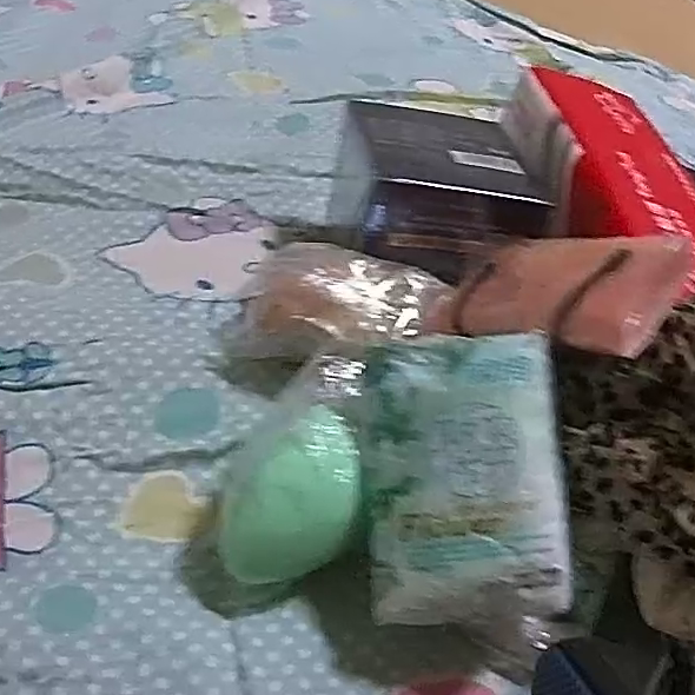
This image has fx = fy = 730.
Based on the photo, the length of the tissue packet @ 461,457 is estimated at 78 millimeters.
For the black box versus the tissue packet @ 461,457, closer to the camera is the tissue packet.
The real-world width of the green ball is close to 46 millimeters.
The real width of the tissue packet @ 461,457 is roughly 53 millimeters.
The distance between the lens and the green ball is 199 millimeters.
